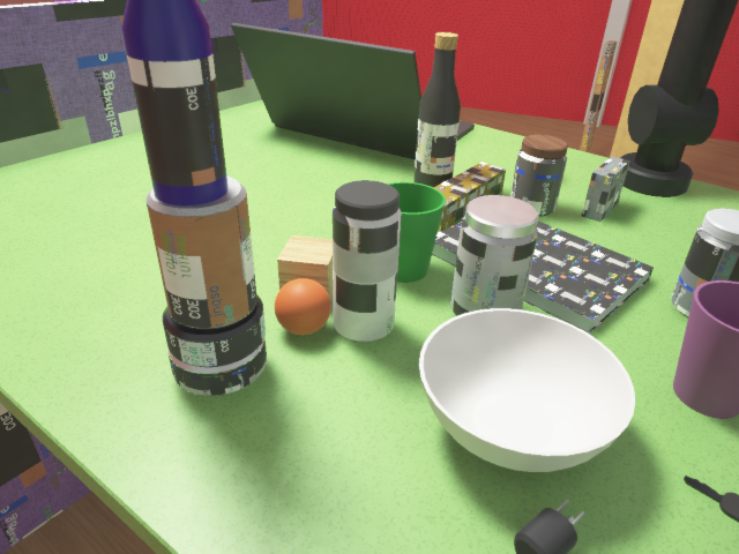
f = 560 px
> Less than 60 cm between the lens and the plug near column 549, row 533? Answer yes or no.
Yes.
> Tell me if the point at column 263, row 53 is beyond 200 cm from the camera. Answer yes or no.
No.
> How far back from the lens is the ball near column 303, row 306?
54.2 cm.
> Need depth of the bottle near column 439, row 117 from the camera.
79.5 cm.
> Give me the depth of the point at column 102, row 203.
81.6 cm.
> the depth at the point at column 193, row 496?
41.7 cm.
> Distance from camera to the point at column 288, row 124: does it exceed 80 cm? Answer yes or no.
Yes.
